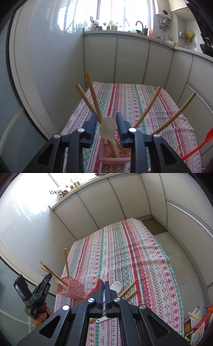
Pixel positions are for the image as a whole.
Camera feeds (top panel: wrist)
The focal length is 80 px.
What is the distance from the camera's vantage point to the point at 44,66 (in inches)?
13.70

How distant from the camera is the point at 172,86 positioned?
85.0 centimetres

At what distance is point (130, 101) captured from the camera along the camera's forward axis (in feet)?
1.406

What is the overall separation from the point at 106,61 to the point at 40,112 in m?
0.900

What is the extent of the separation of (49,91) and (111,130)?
0.484 m

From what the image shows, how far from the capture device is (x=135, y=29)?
3.231ft

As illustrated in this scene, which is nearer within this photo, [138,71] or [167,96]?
[167,96]

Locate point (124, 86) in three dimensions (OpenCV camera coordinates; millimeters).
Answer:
(120, -51, 567)

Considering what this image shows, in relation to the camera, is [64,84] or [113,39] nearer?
[64,84]

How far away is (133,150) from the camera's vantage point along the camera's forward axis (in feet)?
0.171

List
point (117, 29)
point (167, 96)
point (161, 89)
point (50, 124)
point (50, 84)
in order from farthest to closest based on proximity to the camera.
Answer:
point (117, 29), point (161, 89), point (167, 96), point (50, 84), point (50, 124)

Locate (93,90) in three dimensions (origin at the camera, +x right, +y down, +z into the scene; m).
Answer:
(-0.023, -0.006, 0.145)

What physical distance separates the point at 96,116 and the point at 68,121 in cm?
23.7

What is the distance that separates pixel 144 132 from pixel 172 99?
0.373 metres

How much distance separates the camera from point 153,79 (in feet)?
3.324

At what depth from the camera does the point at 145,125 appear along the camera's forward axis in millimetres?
293

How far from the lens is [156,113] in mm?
350

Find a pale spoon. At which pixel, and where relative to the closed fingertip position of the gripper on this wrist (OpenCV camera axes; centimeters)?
(108, 127), offset (0.3, 2.0, -0.7)
